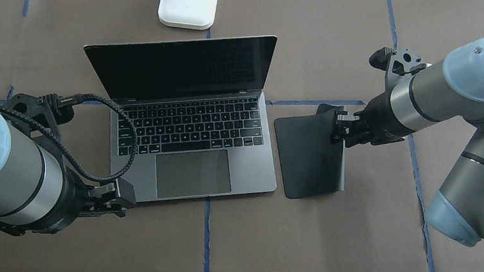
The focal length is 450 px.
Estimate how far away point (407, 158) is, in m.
0.858
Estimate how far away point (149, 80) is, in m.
0.899
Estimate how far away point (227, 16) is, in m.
0.974
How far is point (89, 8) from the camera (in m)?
0.978
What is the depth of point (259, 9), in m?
0.980
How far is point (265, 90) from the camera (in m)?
0.903
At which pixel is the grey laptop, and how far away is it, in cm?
(205, 104), 88.9 cm
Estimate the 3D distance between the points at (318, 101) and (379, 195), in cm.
21.9
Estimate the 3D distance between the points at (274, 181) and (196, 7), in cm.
41.0
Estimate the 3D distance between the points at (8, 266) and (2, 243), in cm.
4.4
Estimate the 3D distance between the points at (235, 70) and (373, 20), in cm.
33.8
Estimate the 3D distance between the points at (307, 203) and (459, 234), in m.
0.287
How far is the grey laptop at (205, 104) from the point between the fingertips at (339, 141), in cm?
26.9
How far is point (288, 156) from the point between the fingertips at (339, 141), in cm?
9.8
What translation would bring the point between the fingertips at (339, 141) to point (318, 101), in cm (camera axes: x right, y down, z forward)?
-2.3, -8.2, 7.3
